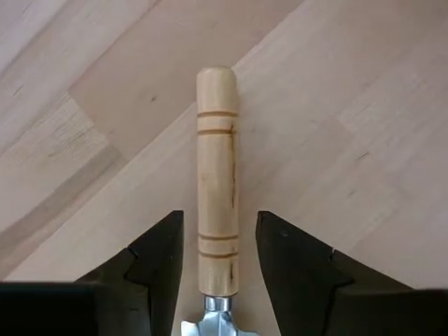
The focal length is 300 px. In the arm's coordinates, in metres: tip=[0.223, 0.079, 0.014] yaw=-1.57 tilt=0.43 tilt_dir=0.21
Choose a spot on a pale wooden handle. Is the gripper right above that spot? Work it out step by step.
Pale wooden handle: at (216, 168)
Where the gripper would land: (219, 220)
Error right in the image ≈ -0.001 m
Error up in the image ≈ 0.020 m
Image right, in the arm's axes = (cos(yaw), sin(yaw)) = (cos(-1.57), sin(-1.57)) = (0.001, -1.000)
Image up, in the arm's axes = (-sin(yaw), cos(yaw)) = (1.000, 0.001)
Move = error right × image right + error up × image up = -0.001 × (0.001, -1.000) + 0.020 × (1.000, 0.001) = (0.020, 0.001) m
Goal = tip + move = (0.223, 0.079) + (0.020, 0.001) = (0.243, 0.080) m
Length of the move = √(0.020² + 0.001²) = 0.02002 m
Lined up (within 0.02 m)? 0.02002 ≥ 0.02, so no
